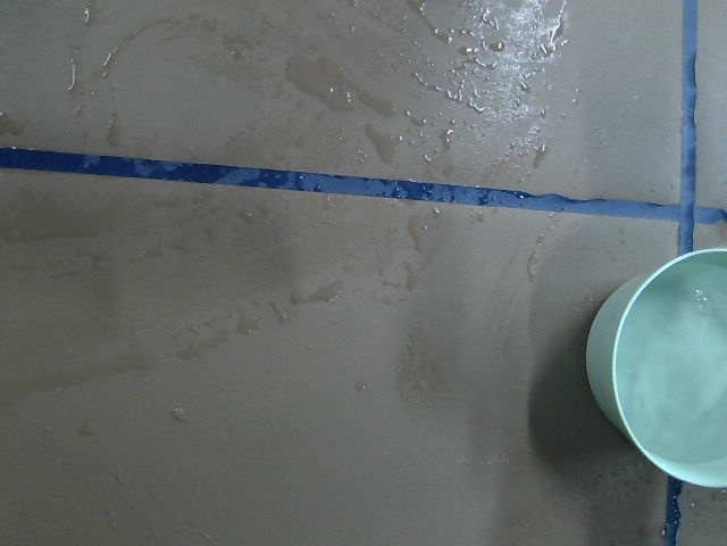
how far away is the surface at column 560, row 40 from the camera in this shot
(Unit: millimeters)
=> approximately 303 mm
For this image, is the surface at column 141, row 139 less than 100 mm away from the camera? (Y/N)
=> N
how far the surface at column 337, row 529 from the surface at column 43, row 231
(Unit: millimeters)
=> approximately 214 mm
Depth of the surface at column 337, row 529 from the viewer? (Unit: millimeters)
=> approximately 280 mm
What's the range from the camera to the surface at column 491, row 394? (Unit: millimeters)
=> approximately 293 mm
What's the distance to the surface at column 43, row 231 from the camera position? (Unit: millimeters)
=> approximately 263 mm
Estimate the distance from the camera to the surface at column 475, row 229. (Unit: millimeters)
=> approximately 294 mm
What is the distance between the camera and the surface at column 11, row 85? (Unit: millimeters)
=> approximately 262 mm
